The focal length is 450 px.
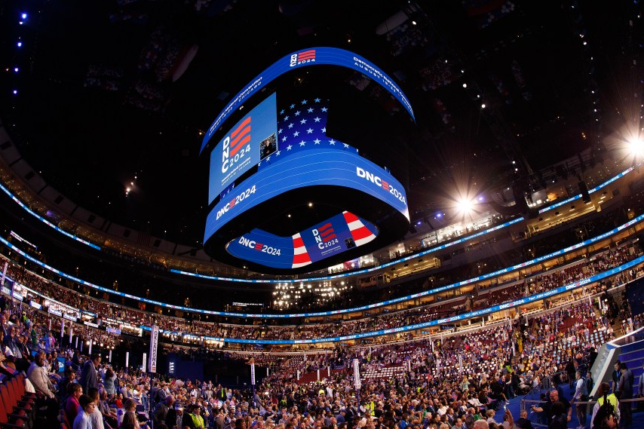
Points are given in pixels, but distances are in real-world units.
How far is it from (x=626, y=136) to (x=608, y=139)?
9.11m

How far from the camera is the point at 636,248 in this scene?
2928cm

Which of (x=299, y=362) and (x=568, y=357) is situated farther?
(x=299, y=362)

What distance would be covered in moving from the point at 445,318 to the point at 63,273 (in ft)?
98.3

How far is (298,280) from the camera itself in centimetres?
4756

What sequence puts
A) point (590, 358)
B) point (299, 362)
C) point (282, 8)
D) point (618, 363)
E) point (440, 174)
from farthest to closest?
point (299, 362), point (440, 174), point (590, 358), point (282, 8), point (618, 363)

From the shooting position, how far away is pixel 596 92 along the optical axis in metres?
17.3

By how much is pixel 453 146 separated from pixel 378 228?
11436mm

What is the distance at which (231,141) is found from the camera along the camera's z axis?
13028mm

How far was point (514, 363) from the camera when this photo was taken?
2318cm

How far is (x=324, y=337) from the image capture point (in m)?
42.7

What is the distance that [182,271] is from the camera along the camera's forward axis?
4267 cm

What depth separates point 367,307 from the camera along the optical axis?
43.7 m

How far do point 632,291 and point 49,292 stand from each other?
36653mm

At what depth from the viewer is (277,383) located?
34627 mm

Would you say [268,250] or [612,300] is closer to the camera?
[268,250]

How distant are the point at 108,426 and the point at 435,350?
28312 millimetres

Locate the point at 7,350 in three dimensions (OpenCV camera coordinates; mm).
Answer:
(-7009, 3047, 10065)

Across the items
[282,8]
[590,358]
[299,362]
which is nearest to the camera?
[282,8]

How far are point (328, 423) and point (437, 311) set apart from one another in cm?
3045

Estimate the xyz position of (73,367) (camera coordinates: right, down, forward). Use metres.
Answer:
(-8.95, 5.51, 16.19)

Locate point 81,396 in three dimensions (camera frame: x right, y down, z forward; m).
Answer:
(-3.25, 2.46, 6.06)

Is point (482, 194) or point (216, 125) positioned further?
point (482, 194)
